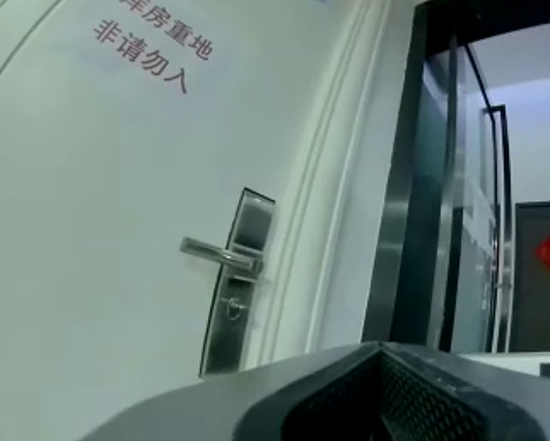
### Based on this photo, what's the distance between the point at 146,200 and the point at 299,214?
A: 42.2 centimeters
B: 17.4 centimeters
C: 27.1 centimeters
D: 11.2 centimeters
C

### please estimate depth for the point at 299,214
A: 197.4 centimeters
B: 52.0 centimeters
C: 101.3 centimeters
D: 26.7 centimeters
B

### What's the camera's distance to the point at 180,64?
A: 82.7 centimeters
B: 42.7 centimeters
B

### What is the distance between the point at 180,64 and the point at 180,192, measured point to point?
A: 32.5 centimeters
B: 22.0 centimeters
B

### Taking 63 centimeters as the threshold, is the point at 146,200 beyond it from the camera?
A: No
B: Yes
A

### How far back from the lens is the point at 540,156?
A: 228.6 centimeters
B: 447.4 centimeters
A

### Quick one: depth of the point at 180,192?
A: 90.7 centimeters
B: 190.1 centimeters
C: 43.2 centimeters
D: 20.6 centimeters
C

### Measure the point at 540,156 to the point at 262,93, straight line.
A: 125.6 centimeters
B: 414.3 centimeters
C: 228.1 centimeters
B

